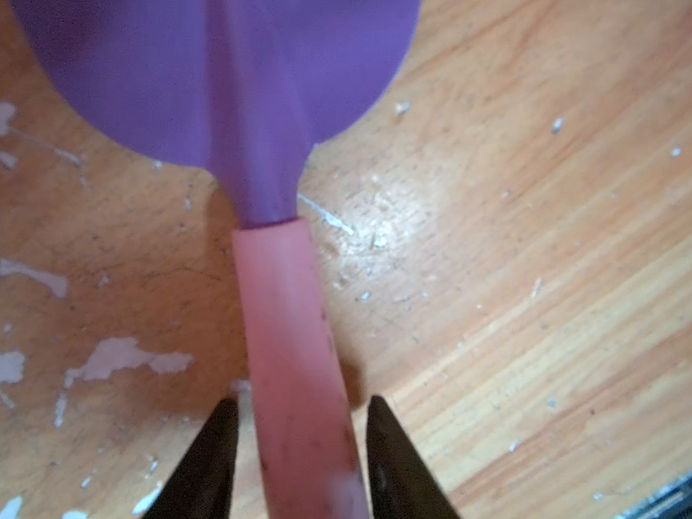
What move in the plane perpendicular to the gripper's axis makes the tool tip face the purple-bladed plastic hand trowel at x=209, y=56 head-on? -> Left: 0.017 m / up: 0.086 m
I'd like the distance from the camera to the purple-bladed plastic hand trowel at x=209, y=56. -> 0.065 m
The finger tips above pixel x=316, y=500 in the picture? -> Yes
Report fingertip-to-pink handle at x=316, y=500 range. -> 0.027 m
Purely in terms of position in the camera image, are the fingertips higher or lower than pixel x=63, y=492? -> Higher
